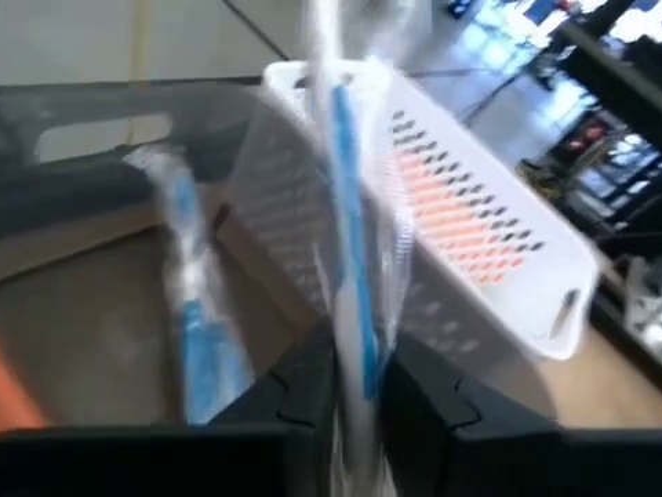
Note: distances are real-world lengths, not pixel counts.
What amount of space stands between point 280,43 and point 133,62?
118.0 cm

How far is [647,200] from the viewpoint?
803 mm

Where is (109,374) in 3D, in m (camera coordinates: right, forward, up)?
(-0.089, 0.173, -0.051)

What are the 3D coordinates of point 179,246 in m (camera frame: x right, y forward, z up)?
(-0.068, 0.197, 0.001)

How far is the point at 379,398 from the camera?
0.088 m

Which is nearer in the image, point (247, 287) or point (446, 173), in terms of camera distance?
point (247, 287)

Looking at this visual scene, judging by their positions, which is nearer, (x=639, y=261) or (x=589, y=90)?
(x=639, y=261)

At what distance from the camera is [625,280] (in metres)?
0.492

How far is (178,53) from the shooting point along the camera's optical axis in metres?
2.100

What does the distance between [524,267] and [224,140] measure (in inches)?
8.39

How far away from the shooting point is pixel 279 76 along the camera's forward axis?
0.226 m

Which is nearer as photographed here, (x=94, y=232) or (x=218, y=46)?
(x=94, y=232)

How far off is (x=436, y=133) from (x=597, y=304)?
23.5cm

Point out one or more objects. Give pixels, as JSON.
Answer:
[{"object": "blue-and-white toothbrush", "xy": [349, 207]}]

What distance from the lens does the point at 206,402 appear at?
166 mm

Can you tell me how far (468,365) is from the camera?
196mm

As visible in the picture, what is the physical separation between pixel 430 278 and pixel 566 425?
191mm

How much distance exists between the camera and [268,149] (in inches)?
8.67
